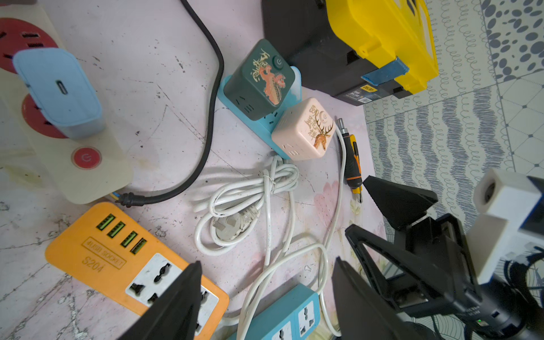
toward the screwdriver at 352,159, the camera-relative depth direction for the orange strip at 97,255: farther
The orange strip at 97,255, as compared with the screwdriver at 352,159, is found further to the left in the image.
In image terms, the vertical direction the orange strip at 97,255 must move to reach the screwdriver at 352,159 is up.
